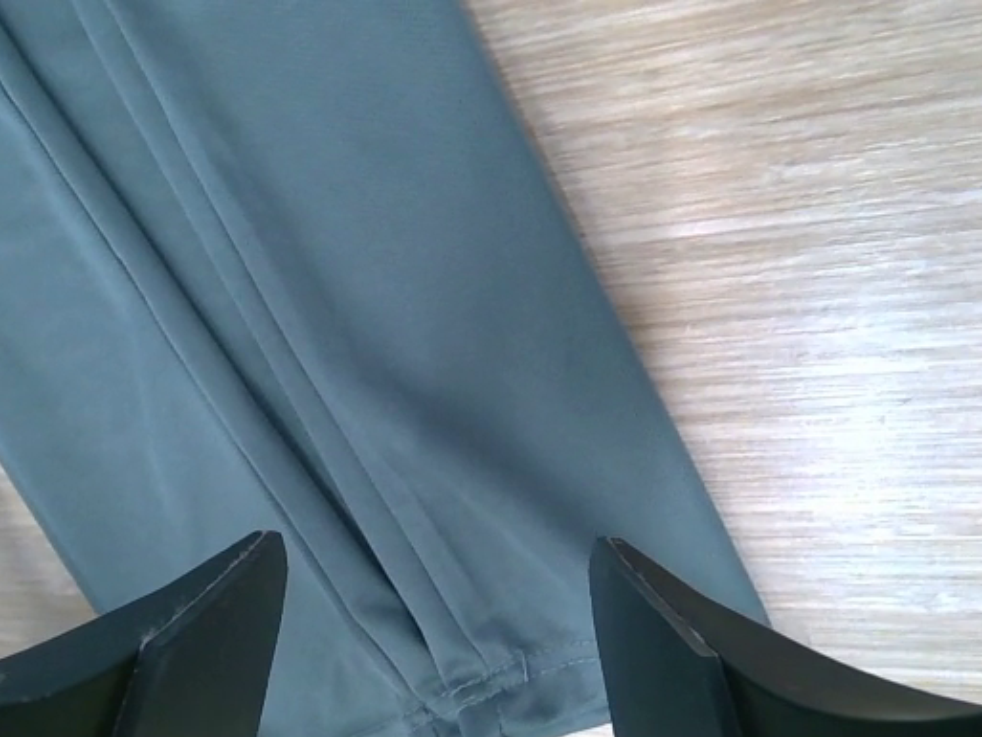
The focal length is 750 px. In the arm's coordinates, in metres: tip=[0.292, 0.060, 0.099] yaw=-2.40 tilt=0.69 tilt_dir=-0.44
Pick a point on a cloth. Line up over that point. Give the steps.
Cloth: at (242, 268)
Spot straight below the gripper: (522, 452)
Gap right in the picture ≈ -0.093 m
Gap up in the picture ≈ 0.054 m
Picture right, in the arm's axes = (cos(yaw), sin(yaw)) = (cos(-2.40), sin(-2.40)) = (-0.737, -0.675)
Picture up, in the arm's axes = (-sin(yaw), cos(yaw)) = (0.675, -0.737)
Move = gap right × picture right + gap up × picture up = -0.093 × (-0.737, -0.675) + 0.054 × (0.675, -0.737) = (0.105, 0.023) m
Target = tip + move = (0.292, 0.060) + (0.105, 0.023) = (0.397, 0.083) m
Distance to move = √(0.105² + 0.023²) = 0.107 m
Lined up already (within 0.02 m)? 0.107 ≥ 0.02, so no
